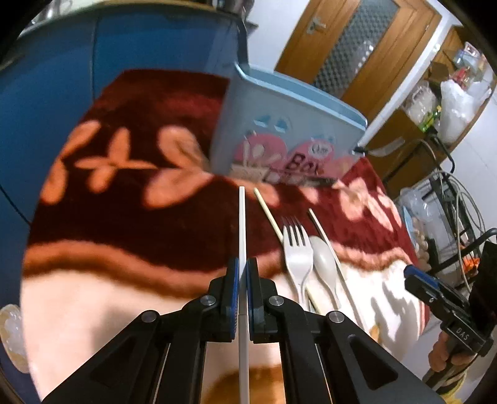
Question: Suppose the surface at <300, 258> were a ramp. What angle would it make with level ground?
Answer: 11 deg

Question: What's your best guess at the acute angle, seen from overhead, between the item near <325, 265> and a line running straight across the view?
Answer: 73 deg

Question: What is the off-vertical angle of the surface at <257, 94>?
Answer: 2 deg

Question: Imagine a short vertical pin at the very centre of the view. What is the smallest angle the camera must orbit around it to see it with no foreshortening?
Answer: 49 deg

